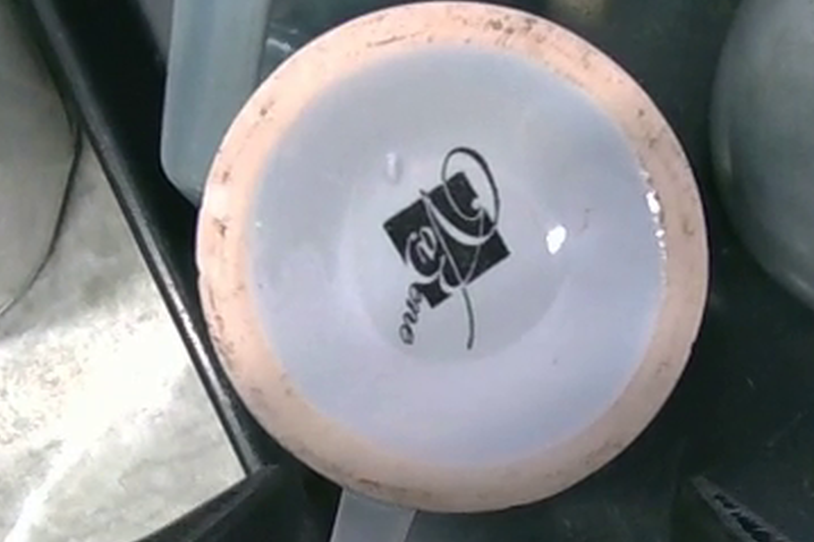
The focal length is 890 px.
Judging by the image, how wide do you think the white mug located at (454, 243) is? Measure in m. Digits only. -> 0.065
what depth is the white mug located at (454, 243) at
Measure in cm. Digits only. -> 12.2
